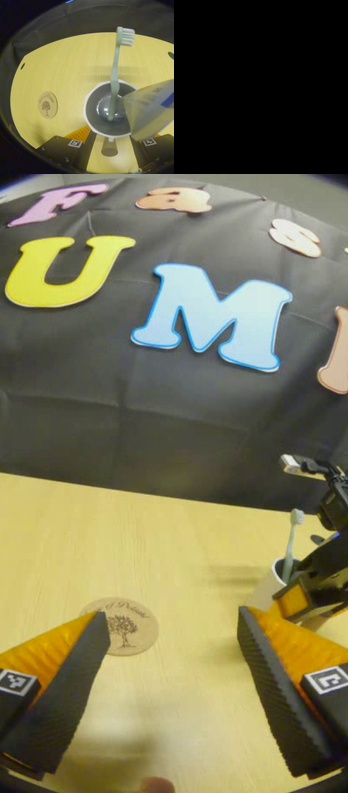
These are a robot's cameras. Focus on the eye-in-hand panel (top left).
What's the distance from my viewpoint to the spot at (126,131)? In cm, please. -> Maybe 7.2 cm.
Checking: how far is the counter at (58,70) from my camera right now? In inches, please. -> Maybe 10.0 in.
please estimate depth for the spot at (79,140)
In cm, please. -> 8.0 cm, roughly.
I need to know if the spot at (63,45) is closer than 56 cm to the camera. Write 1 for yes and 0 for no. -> 1
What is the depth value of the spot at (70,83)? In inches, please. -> Around 8.7 in.
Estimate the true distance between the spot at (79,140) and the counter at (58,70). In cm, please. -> Around 23.9 cm, point to point.
